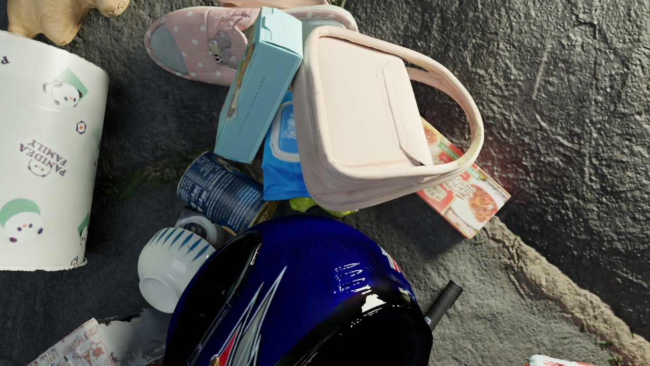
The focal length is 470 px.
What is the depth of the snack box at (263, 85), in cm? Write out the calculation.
Edges: (288, 13), (231, 160)
Physical span ≈ 18.4 cm
Span in pixels = √((288 - 231)² + (160 - 13)²) = 158 px
Distance = focal length × physical span / span in pixels = 470 × 18.4 / 158 = 54.7 cm
